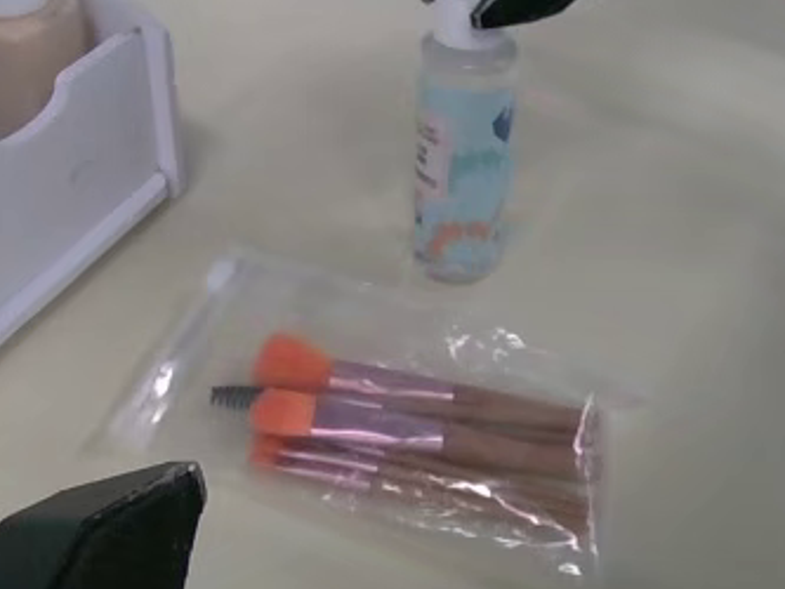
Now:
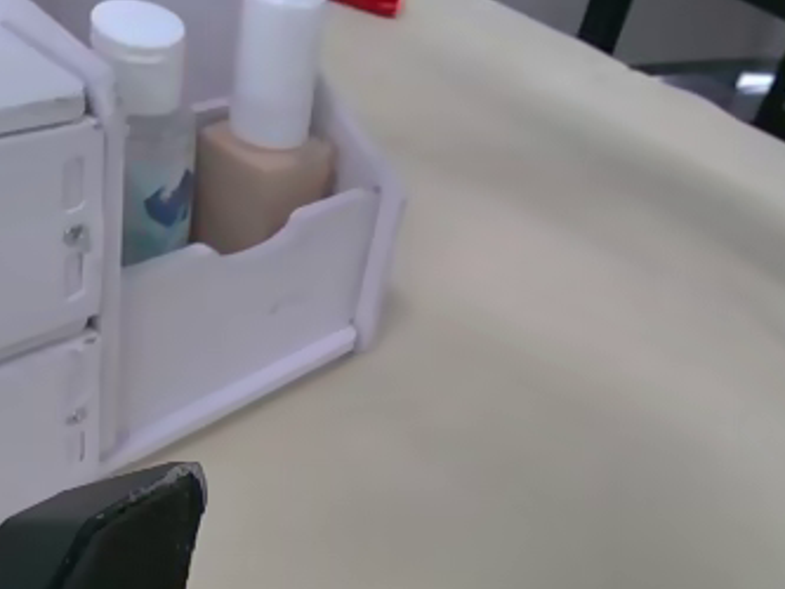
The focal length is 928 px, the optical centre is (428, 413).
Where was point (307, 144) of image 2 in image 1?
[50, 0]
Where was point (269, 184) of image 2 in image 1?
[25, 52]
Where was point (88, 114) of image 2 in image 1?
out of view
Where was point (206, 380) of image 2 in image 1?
[28, 263]
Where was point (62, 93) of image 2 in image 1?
out of view
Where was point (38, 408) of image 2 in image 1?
out of view
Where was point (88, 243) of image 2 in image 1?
out of view
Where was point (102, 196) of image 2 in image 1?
out of view
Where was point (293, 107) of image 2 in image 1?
out of view
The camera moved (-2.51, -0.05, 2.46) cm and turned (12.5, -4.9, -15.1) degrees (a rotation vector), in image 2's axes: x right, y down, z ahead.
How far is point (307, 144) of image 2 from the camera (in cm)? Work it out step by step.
Match in image 1: (50, 0)
Lens distortion: small
With the camera's turn undone = (50, 0) rotated by (-12.5, 4.9, 15.1) degrees = (246, 165)
Shift in x = 246 - 307 = -61 px
Pixels from centre = 246 - 428 = -182 px
Depth = (focal length * move right - pixels from centre * move ahead) / shift = (928 * (-2.51) - (-182) * 2.46) / (-61) = (-2329.28 - (-447.72)) / (-61) = -1881.56 / (-61) = 30.8 cm
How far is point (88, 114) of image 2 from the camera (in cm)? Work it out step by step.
Match in image 1: out of view, so can't triangulate
Estimated depth: about 20.1 cm
